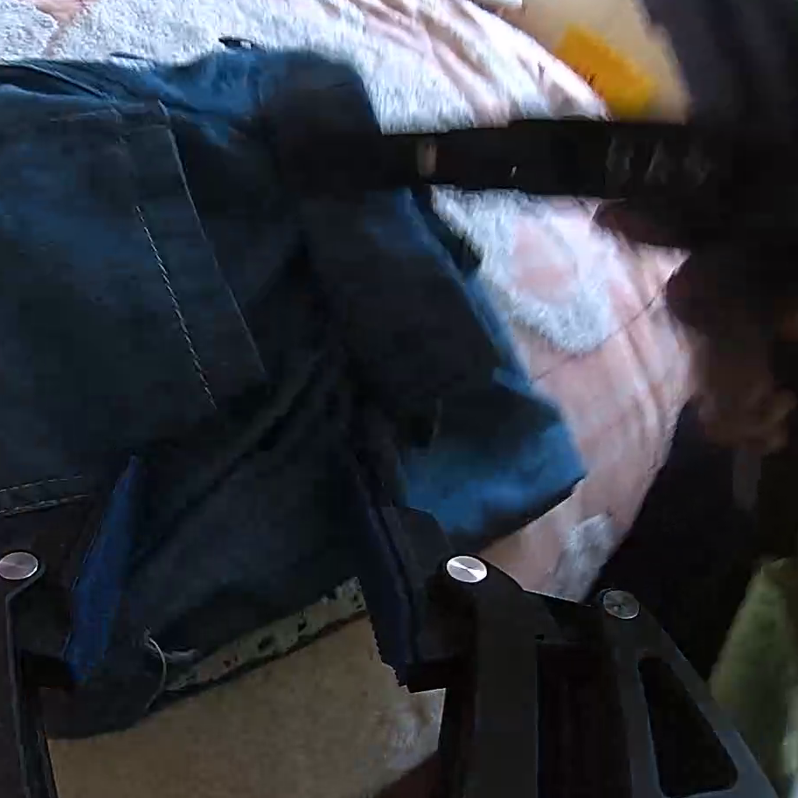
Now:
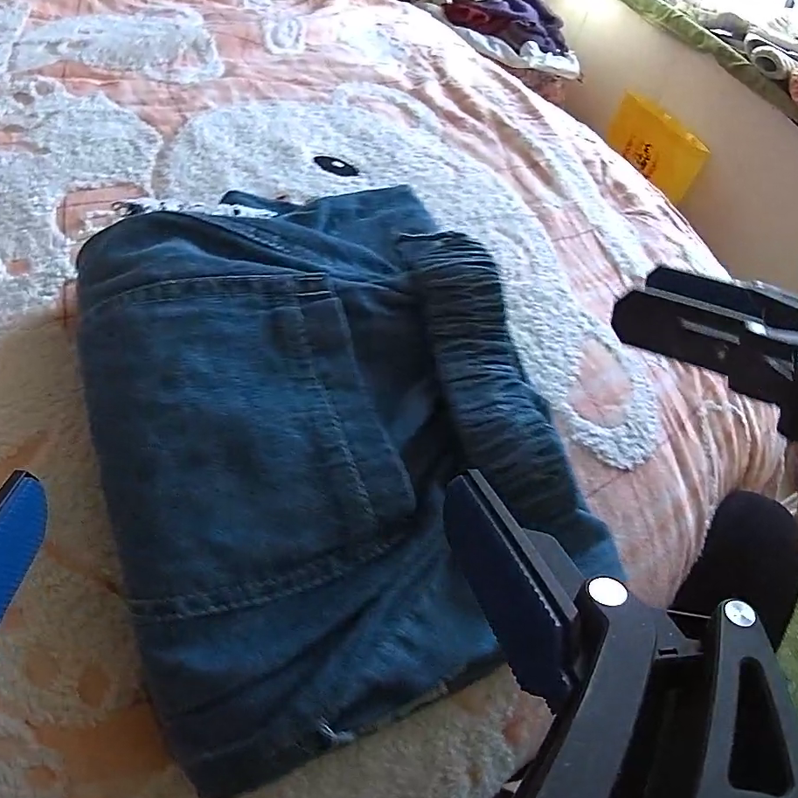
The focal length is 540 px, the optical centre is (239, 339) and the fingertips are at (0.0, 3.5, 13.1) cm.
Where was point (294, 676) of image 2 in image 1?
[122, 581]
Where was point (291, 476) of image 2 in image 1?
[110, 345]
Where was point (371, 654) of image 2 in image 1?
[214, 553]
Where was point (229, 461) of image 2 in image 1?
[40, 328]
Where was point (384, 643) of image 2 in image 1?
[232, 541]
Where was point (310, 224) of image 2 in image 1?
[199, 77]
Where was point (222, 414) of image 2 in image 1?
[31, 276]
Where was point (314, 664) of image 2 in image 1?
[142, 566]
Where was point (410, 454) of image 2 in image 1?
[263, 319]
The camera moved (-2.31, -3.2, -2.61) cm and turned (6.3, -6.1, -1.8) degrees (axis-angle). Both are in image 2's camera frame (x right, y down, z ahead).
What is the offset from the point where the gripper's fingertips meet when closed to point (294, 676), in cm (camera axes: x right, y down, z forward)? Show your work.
In image 1: (122, 581)
Lens distortion: too large to triangulate
Depth ≈ 11.7 cm
Right of the camera ≈ 1.4 cm
Down from the camera ≈ 8.5 cm
From the fingertips = (right, down, depth) − fingertips = (1.4, 8.5, 11.7) − (0.0, 3.5, 13.1) = (1.4, 5.0, -1.4) cm
Between the fingers? no
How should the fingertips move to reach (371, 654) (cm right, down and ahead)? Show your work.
In image 1: (214, 553)
Lens distortion: too large to triangulate
Depth ≈ 11.9 cm
Right of the camera ≈ 3.4 cm
Down from the camera ≈ 8.1 cm
From the fingertips = (right, down, depth) − fingertips = (3.4, 8.1, 11.9) − (0.0, 3.5, 13.1) = (3.4, 4.6, -1.2) cm
Between the fingers? no
